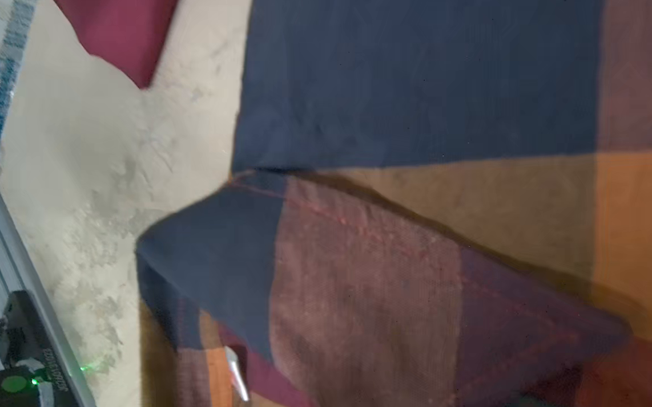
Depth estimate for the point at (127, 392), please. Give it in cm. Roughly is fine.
28 cm

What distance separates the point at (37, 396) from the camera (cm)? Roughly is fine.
32 cm

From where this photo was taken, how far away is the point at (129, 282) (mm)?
281 mm

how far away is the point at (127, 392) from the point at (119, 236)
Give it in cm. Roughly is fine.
11 cm

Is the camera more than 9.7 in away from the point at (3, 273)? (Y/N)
Y

